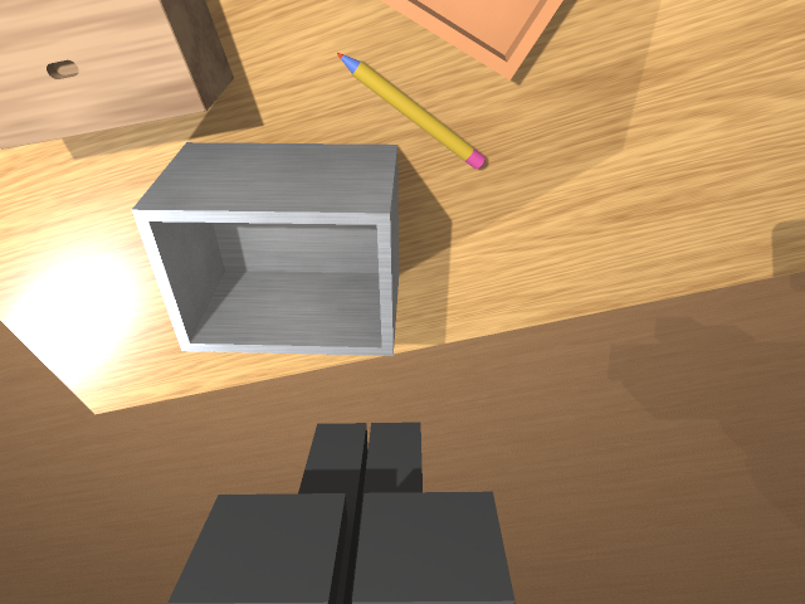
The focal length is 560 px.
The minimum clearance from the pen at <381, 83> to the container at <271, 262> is 1.7 cm.
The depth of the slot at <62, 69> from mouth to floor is 0.6 cm.
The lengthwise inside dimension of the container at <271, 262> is 10.7 cm.
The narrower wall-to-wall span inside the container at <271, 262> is 7.8 cm.
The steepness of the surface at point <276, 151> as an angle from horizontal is 90 deg.
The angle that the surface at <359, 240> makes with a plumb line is 90 deg.
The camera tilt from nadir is 39 deg.
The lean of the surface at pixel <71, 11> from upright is 90 deg.
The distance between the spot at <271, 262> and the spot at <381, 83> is 13.6 cm.
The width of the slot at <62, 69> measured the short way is 0.7 cm.
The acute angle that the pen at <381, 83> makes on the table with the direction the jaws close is 39 deg.
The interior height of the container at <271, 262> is 6.9 cm.
